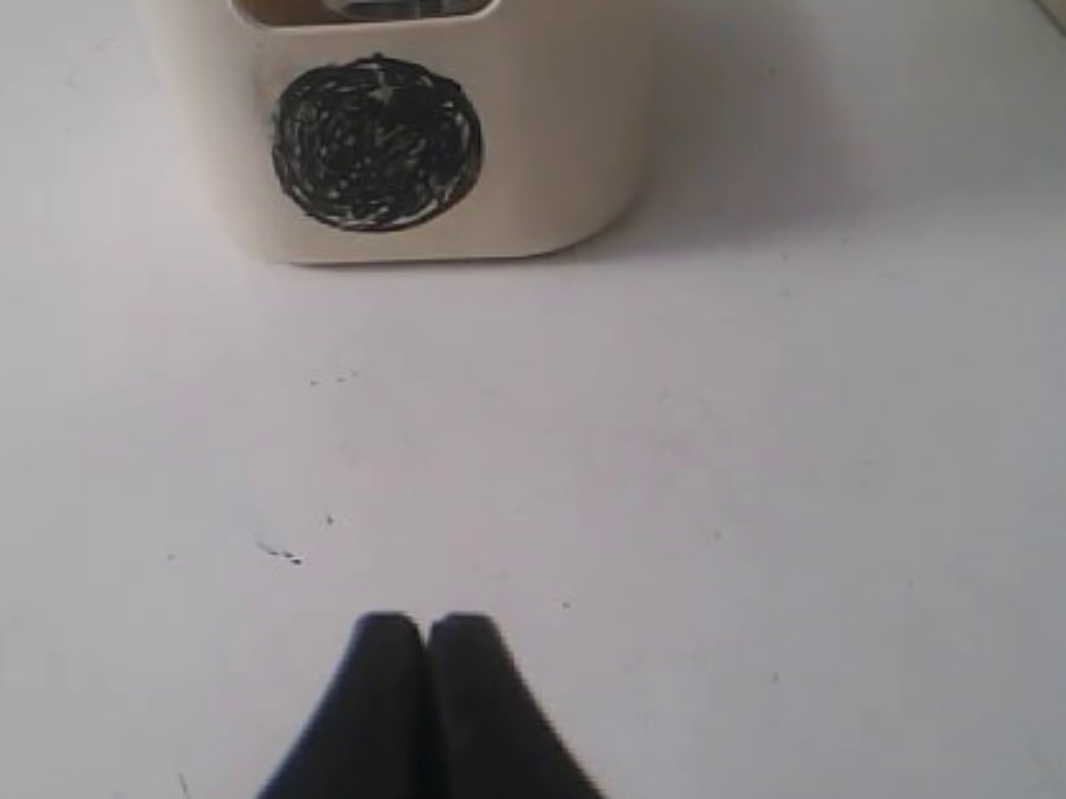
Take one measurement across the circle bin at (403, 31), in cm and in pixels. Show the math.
True size ≈ 15.4 cm
Opposite edges: (151, 39), (650, 39)
Size in the image = 650 - 151 = 499 px
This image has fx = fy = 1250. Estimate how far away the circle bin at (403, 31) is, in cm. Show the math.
Depth = focal length · true size / size in the image = 1250 · 15.4 / 499 = 38.6 cm
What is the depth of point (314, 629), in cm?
31.0
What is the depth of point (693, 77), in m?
0.512
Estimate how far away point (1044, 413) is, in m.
0.342
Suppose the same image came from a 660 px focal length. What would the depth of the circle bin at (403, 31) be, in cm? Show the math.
Depth = focal length · true size / size in the image = 660 · 15.4 / 499 = 20.4 cm
